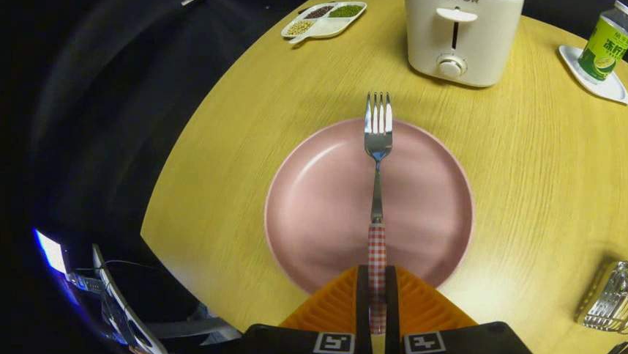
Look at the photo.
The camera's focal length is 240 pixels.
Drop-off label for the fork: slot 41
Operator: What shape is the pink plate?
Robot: The pink plate is round.
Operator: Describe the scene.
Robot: A gripper holds a fork with a checked handle over a pink plate on a light wooden table. A white appliance with a knob stands behind the plate, with a divided dish to its left and a green container on a white dish to its right. A shiny metal object sits at the right edge, and the area to the left of the table is dark.
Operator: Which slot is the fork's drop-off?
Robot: The fork's drop-off is slot 41.
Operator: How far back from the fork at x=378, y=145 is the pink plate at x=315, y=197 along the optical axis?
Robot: 8 cm
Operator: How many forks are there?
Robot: There is one fork.
